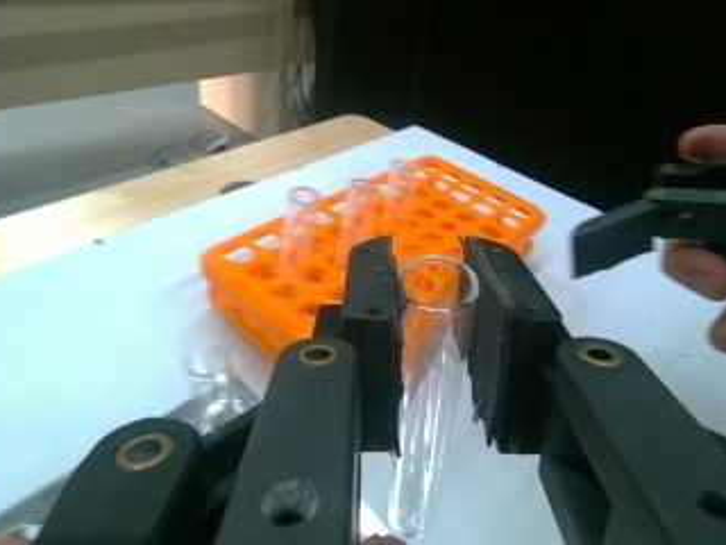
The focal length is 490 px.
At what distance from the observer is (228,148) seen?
1945 millimetres

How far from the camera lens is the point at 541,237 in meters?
0.45

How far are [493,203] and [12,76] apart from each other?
4.591 ft

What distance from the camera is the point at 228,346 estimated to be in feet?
1.02

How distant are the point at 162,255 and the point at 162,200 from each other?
4.38 inches

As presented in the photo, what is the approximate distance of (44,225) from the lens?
41.2 centimetres

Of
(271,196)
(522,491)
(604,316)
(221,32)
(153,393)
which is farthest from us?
(221,32)

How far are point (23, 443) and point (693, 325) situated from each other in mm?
449

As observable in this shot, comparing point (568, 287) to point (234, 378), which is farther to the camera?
point (568, 287)

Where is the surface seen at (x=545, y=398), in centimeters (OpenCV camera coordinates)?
(3.0, 2.1, 8.0)

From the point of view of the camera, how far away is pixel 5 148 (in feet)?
5.80

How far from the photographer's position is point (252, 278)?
0.944 ft

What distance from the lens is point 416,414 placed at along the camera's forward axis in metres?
0.10

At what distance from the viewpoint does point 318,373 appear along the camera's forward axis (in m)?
0.07

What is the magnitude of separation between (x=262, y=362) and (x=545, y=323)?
0.25m

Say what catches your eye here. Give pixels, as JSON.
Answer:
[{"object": "clear glass test tube", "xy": [427, 384]}]

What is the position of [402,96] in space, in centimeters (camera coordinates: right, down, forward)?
(11.5, -50.6, 141.2)

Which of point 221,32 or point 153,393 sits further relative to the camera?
point 221,32
